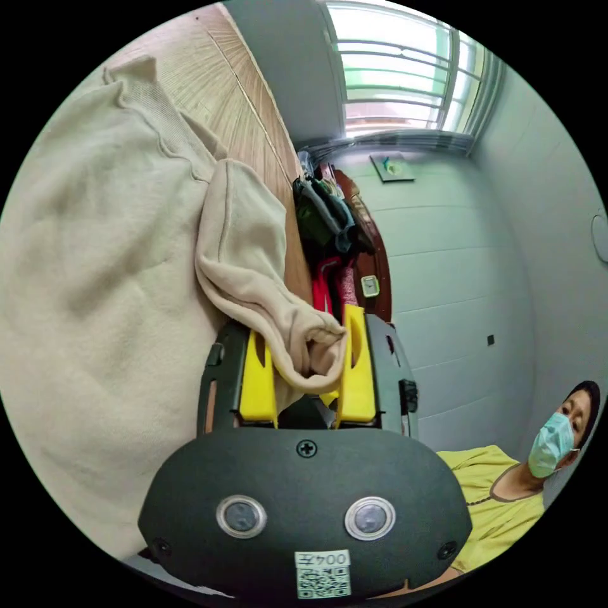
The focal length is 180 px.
The depth offset of the spot at pixel (394, 190) relative to the spot at pixel (301, 229) is 0.9 m.
Out of the spot at pixel (448, 314) and the spot at pixel (323, 206), closest to the camera is the spot at pixel (323, 206).
In camera coordinates, the spot at pixel (372, 293) has a depth of 1.8 m.
